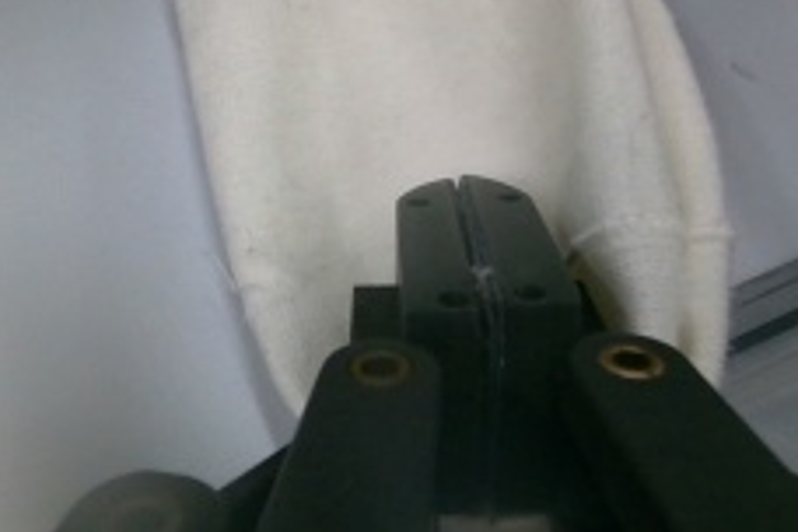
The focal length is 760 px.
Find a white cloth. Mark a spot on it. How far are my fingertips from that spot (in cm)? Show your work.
Where the fingertips would meet: at (451, 242), depth: about 11.2 cm
White cloth: at (432, 36), depth: about 11.7 cm
Forward = object depth - fingertip depth = 11.7 - 11.2 = 0.5 cm
Right of the fingertips: about -0.3 cm
Down from the fingertips: about -3.1 cm
Straight-line distance = sqrt(forward^2 + right^2 + down^2) = sqrt(0.5^2 + (-0.3)^2 + (-3.1)^2) = 3.2 cm
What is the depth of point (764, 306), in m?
0.11
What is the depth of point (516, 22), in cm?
10.8
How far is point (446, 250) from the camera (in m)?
0.08
